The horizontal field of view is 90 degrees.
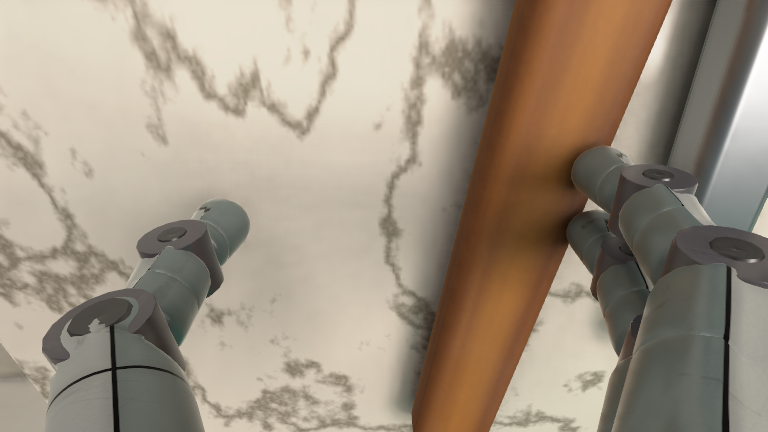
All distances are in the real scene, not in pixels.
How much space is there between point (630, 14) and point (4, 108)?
0.683ft

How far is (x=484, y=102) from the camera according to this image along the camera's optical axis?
137mm

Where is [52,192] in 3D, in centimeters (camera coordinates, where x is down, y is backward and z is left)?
(-1.0, -15.5, 13.5)

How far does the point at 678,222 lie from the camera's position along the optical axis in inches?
3.00

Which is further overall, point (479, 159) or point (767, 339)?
point (479, 159)

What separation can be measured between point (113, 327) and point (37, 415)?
77.98 inches

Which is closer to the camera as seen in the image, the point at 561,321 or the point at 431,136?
the point at 431,136

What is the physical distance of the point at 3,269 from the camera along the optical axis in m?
0.174

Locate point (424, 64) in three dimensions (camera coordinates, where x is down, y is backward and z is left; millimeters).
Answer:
(-52, -131, -14)

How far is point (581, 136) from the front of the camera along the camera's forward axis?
11.9 centimetres

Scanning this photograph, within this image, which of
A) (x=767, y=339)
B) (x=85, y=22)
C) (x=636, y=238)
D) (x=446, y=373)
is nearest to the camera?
(x=767, y=339)

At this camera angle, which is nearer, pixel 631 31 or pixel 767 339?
pixel 767 339

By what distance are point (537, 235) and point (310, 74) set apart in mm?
98

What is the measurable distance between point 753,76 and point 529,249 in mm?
82

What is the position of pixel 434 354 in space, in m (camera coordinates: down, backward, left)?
(0.063, -0.173, -0.023)

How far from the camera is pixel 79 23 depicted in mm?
126

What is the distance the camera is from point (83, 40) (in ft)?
0.420

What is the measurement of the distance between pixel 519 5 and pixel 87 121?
0.154 metres

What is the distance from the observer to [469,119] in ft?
0.460

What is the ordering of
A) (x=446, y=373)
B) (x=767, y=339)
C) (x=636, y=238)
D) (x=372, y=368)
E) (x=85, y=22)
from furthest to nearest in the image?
(x=372, y=368) → (x=446, y=373) → (x=85, y=22) → (x=636, y=238) → (x=767, y=339)

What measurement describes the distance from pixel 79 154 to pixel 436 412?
19.0 cm

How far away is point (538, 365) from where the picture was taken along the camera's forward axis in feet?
0.667

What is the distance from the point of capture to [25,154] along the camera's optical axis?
14.8 centimetres
